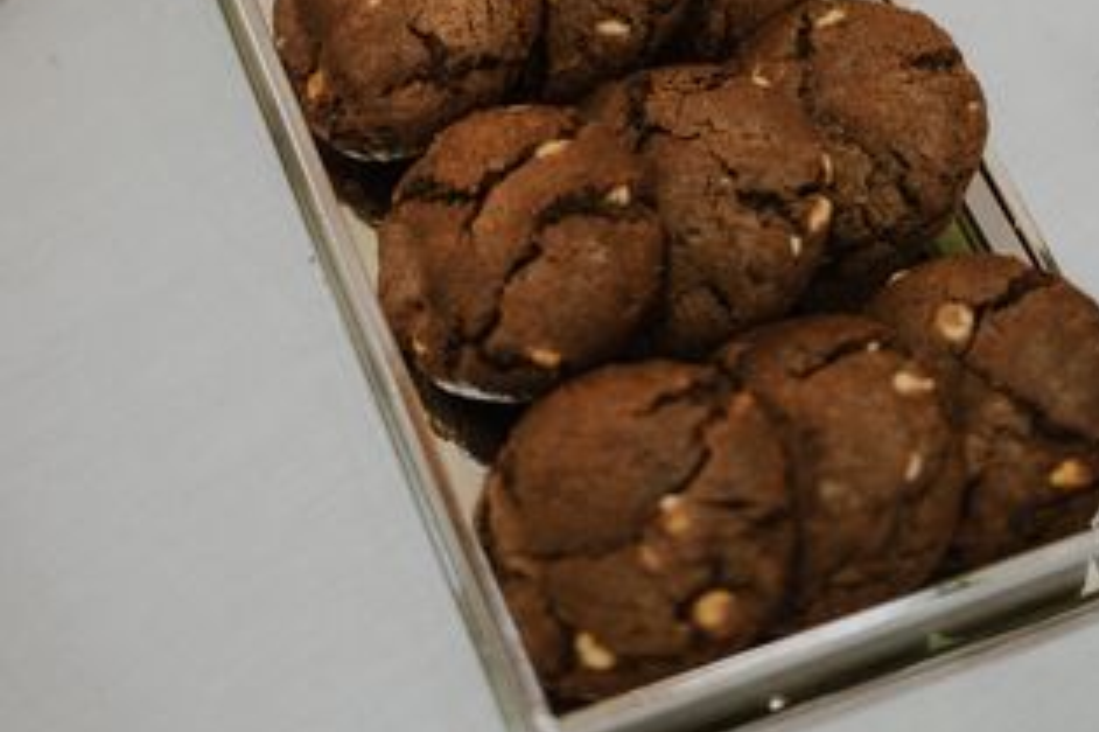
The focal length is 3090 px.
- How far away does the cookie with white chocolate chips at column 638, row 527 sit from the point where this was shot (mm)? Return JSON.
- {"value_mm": 650}
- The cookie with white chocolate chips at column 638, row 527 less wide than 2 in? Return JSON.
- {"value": false}
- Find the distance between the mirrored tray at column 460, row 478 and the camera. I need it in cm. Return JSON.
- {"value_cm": 70.6}
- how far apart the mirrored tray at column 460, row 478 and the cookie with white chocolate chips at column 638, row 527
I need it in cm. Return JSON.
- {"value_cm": 6.9}
